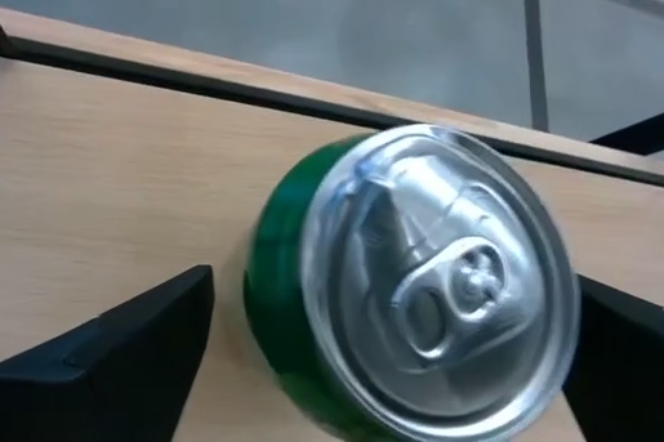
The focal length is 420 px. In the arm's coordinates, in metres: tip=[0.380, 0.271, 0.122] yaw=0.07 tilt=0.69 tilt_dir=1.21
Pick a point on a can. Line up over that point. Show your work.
Can: at (410, 288)
Where the gripper would land: (364, 286)
Error right in the image ≈ -0.002 m
Error up in the image ≈ -0.004 m
Image right, in the arm's axes = (cos(yaw), sin(yaw)) = (cos(0.07), sin(0.07)) = (0.998, 0.070)
Image up, in the arm's axes = (-sin(yaw), cos(yaw)) = (-0.070, 0.998)
Move = error right * image right + error up * image up = -0.002 * (0.998, 0.070) + (-0.004) * (-0.070, 0.998) = (-0.002, -0.004) m
Goal = tip + move = (0.380, 0.271) + (-0.002, -0.004) = (0.378, 0.267) m
Distance to move = sqrt((-0.002)^2 + (-0.004)^2) = 0.004 m
Lined up before moving (within 0.02 m)? 0.004 < 0.02, so yes
